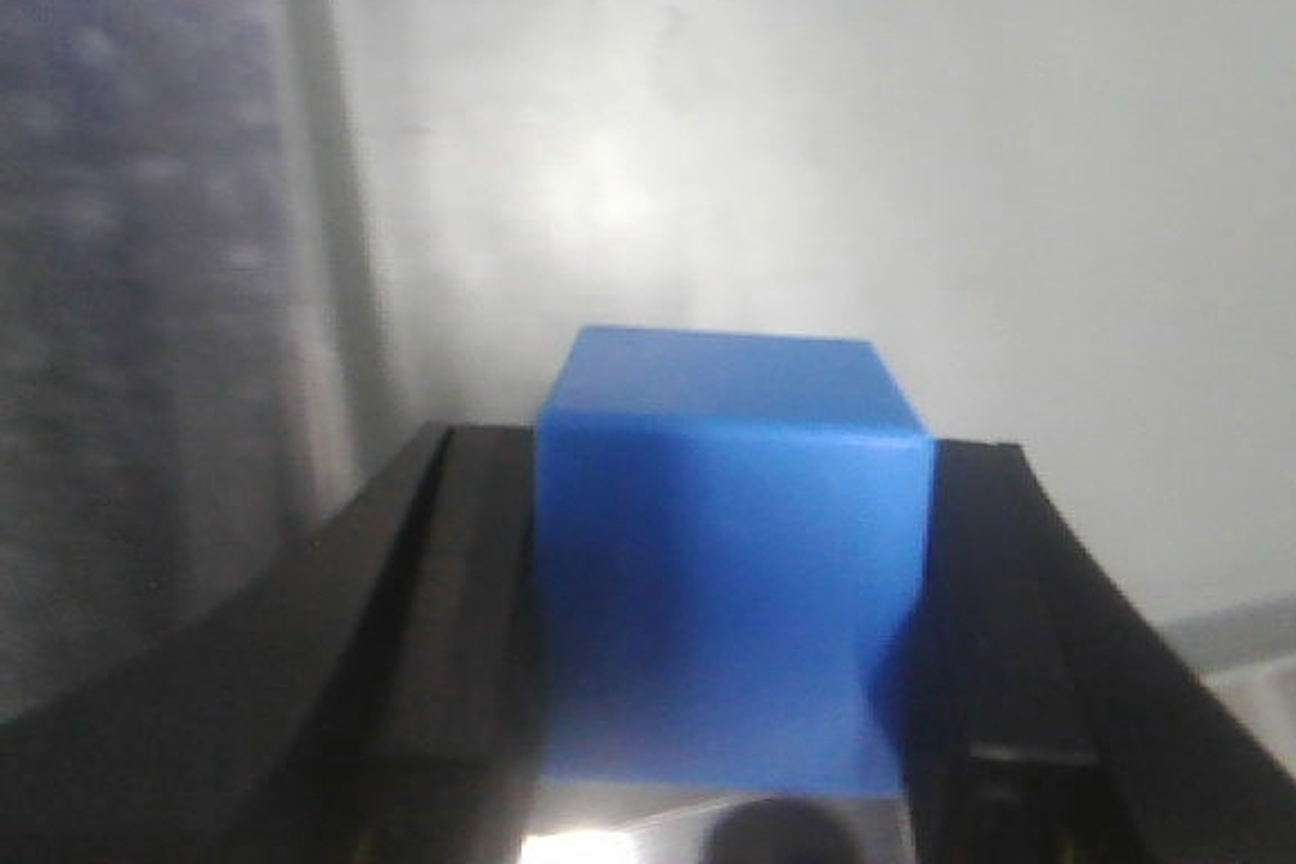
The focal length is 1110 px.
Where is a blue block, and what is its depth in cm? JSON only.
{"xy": [733, 482], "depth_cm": 9.8}
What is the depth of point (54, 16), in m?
0.218
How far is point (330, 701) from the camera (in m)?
0.070
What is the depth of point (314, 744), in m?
0.067
